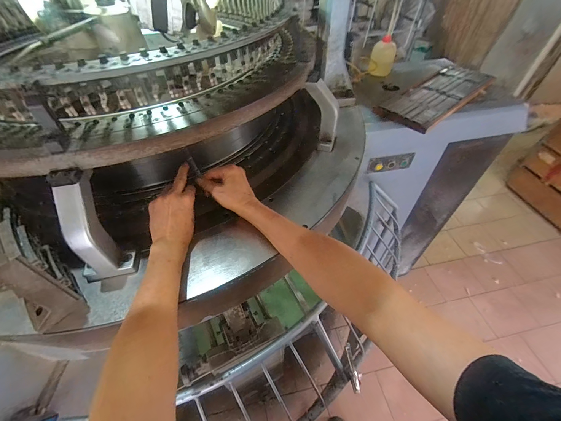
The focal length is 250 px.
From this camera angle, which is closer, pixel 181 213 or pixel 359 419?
pixel 181 213

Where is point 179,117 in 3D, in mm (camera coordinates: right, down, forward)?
(-158, -147, 395)

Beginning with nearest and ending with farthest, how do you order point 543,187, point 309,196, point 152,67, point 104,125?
point 152,67
point 104,125
point 309,196
point 543,187

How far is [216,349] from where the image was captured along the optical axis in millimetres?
729

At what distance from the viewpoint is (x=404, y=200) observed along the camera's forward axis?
1.071m

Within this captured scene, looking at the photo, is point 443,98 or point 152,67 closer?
point 152,67

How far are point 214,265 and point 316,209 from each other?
227mm

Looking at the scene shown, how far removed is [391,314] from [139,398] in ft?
0.925

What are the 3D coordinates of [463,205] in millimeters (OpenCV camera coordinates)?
(1708, -44, 2346)

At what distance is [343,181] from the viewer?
22.51 inches

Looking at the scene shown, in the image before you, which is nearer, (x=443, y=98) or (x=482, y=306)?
(x=443, y=98)

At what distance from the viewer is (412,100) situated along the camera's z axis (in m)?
0.798

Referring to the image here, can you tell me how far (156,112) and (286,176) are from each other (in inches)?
11.82

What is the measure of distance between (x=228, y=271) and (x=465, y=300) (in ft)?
5.866

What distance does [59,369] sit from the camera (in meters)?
0.465

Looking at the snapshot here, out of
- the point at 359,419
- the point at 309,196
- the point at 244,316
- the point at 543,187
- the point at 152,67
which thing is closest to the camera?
the point at 152,67

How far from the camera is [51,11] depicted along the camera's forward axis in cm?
61.1

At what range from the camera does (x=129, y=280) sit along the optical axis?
41.6 centimetres

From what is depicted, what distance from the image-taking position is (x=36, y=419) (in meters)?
0.437

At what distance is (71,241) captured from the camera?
34.9 centimetres

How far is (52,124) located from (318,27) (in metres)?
0.699

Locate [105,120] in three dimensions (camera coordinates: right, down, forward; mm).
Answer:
(-273, -141, 394)

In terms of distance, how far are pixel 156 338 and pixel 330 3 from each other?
0.818 m
